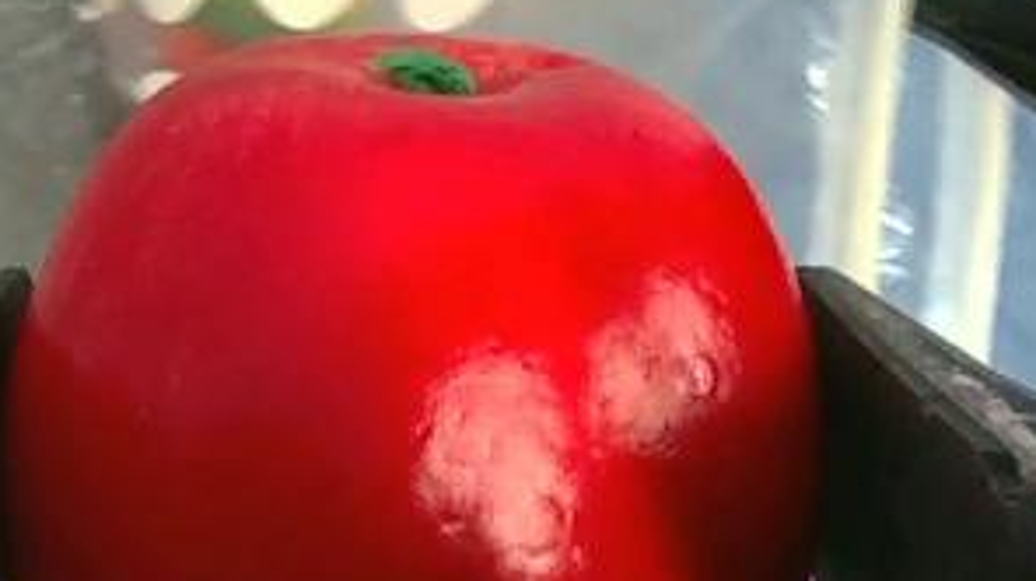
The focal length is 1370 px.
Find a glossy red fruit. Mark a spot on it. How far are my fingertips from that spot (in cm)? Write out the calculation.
Where the fingertips would meet: at (408, 297), depth ≈ 14.9 cm
Glossy red fruit: at (414, 428), depth ≈ 9.9 cm
Ahead = object depth - fingertip depth = 9.9 - 14.9 = -5.0 cm
Right of the fingertips ≈ 0.1 cm
Down from the fingertips ≈ 0.3 cm
Straight-line distance = sqrt(ahead^2 + right^2 + down^2) = sqrt((-5.0)^2 + 0.1^2 + 0.3^2) = 5.0 cm
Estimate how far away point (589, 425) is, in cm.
10.2
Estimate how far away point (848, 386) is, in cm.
12.4
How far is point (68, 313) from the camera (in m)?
0.11
